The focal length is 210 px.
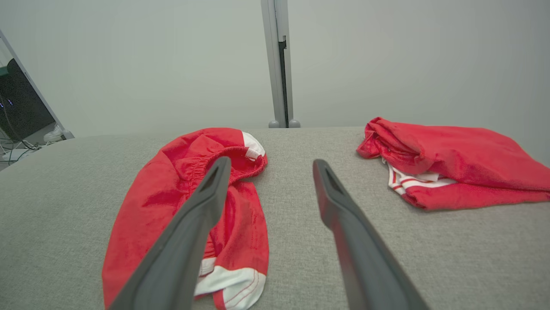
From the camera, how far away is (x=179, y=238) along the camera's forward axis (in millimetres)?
64

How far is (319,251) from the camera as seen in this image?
20.0 centimetres

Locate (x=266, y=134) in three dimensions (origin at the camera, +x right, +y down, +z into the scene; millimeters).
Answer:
(-15, -34, 411)

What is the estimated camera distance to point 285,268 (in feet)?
0.62

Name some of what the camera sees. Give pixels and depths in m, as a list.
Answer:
- garment [146, 207]: 0.199 m

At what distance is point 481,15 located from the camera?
47.3 centimetres

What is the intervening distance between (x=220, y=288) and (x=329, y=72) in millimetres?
596

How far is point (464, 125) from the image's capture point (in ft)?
2.04

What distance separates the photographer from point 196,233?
0.224 feet

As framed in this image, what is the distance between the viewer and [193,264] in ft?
0.21

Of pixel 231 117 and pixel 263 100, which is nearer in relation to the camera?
pixel 263 100

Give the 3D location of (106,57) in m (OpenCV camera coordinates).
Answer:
(-0.570, -0.324, 0.692)

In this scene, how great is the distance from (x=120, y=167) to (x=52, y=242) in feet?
0.48

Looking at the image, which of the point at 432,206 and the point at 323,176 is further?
the point at 432,206

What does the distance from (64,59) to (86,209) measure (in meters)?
0.78

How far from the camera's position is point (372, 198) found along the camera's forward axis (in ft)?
0.81

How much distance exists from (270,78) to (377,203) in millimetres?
513

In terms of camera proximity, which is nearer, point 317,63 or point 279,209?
point 279,209
